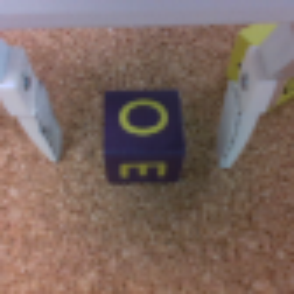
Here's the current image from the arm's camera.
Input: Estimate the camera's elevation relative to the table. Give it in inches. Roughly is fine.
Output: 7 in
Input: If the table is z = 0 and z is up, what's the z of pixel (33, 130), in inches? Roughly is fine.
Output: 1 in
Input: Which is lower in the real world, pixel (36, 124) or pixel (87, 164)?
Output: pixel (87, 164)
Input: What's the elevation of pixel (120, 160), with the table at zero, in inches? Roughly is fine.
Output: 1 in
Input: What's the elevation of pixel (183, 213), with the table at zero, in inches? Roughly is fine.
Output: 0 in
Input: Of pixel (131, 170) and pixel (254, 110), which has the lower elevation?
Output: pixel (131, 170)
